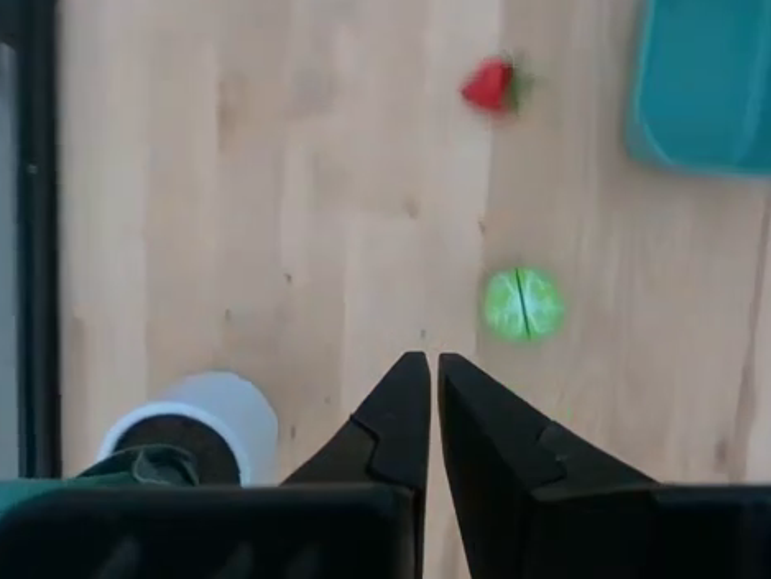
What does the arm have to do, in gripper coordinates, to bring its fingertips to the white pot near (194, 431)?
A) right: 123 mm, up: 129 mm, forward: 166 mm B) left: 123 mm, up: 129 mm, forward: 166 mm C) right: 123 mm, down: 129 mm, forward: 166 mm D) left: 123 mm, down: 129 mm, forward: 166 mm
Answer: D) left: 123 mm, down: 129 mm, forward: 166 mm
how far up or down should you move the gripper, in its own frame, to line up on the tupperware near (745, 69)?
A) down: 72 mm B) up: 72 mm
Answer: B) up: 72 mm
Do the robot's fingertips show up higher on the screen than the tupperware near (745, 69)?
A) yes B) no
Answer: B) no
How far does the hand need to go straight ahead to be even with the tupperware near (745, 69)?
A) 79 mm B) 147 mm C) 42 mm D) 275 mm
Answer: D) 275 mm
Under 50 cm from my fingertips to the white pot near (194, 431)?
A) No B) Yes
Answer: B) Yes
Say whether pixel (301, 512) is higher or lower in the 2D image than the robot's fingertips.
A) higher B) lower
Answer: B) lower
